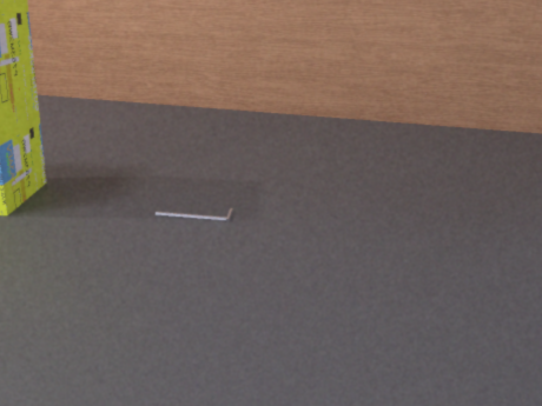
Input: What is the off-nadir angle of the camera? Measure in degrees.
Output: 68
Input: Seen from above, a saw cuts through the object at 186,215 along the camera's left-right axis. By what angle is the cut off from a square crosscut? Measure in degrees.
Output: 87
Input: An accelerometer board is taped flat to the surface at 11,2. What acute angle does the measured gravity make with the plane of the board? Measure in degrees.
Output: 0
